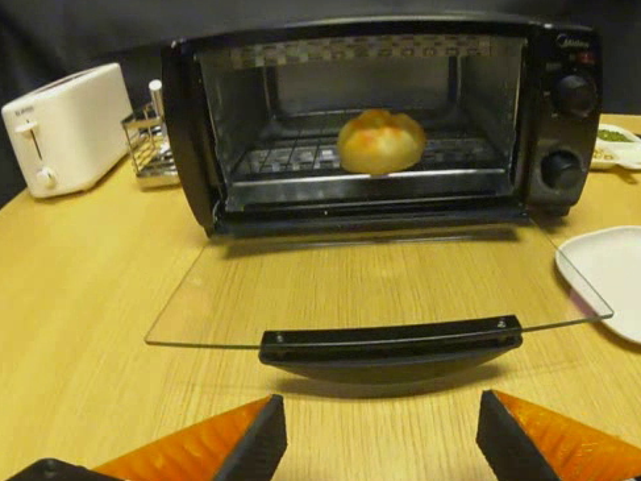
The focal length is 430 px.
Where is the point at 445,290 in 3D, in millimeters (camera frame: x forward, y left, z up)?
(277, -85, -40)

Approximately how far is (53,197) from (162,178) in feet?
0.643

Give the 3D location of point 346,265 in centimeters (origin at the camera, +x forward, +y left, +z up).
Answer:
(31.7, -2.0, -2.2)

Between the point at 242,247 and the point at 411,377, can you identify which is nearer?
the point at 411,377

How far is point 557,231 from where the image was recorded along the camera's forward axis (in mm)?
313

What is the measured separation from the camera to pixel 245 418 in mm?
128

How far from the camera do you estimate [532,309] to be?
0.810ft

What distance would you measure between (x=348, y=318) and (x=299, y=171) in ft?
0.505

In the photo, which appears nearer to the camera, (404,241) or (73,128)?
(404,241)

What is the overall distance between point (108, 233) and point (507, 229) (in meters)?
0.391

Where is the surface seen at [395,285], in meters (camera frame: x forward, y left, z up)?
(0.290, -0.052, -0.036)

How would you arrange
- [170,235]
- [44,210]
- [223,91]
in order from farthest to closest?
1. [44,210]
2. [170,235]
3. [223,91]

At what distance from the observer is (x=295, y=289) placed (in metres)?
0.302

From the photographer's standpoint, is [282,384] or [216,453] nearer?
[216,453]

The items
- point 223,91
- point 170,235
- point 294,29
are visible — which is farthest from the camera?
point 170,235

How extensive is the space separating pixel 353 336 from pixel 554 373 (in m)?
0.120

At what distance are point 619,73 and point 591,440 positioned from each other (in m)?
0.855

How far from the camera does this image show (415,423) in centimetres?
19.6

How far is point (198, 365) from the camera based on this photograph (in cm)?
25.0

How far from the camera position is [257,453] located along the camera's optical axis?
11.4 centimetres

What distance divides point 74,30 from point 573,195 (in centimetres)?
83.5

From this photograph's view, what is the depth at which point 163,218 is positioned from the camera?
42.1 centimetres

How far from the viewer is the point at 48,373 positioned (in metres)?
0.249
